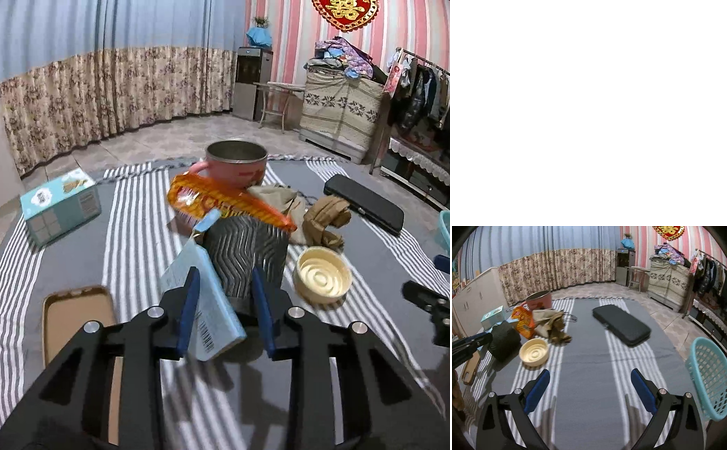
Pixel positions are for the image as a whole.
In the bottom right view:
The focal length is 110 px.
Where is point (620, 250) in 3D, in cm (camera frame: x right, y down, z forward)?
(76.1, -221.6, 186.7)

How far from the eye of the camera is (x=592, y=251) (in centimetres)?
188.9

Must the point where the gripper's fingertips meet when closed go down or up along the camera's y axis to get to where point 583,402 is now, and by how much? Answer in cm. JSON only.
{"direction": "down", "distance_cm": 5.0}

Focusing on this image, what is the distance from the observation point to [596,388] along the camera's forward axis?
5.62 inches

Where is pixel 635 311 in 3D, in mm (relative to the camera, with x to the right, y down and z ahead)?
(149, -91, 313)

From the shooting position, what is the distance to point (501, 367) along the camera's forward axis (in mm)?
161

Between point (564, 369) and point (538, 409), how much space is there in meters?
0.081

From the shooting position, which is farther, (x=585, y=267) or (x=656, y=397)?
(x=585, y=267)

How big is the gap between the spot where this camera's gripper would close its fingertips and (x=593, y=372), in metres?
0.038

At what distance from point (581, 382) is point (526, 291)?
7.603 feet

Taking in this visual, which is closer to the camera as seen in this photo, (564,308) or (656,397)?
(656,397)

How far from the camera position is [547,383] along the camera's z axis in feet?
0.328

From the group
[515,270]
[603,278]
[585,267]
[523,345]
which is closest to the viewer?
[523,345]

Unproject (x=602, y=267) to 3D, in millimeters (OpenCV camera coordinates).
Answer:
(309, -1819, 2256)

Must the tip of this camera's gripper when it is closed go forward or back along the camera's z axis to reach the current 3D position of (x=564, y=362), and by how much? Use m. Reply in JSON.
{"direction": "forward", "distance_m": 0.050}

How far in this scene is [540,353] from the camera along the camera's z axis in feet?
0.619

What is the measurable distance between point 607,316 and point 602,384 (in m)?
0.167

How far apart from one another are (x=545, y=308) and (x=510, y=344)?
0.472 ft

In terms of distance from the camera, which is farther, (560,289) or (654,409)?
(560,289)

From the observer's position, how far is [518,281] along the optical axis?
4.975 feet

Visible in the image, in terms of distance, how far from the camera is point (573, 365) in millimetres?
174

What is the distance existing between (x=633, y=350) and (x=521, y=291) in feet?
7.668

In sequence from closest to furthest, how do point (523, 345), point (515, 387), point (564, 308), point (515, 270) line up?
point (515, 387), point (523, 345), point (564, 308), point (515, 270)

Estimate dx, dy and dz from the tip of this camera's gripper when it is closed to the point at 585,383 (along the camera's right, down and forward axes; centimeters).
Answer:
(-0.8, 3.0, 1.9)

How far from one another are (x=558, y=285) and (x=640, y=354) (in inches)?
93.85

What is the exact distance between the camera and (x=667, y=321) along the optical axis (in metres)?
1.156

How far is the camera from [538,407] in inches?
4.54
